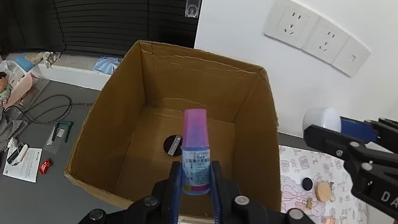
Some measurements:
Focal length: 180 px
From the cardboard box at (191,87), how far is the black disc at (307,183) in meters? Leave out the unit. 0.432
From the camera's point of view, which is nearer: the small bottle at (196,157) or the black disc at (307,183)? small bottle
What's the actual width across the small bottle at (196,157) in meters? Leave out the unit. 0.018
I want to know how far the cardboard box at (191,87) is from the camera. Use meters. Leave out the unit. 0.435
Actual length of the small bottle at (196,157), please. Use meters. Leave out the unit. 0.058
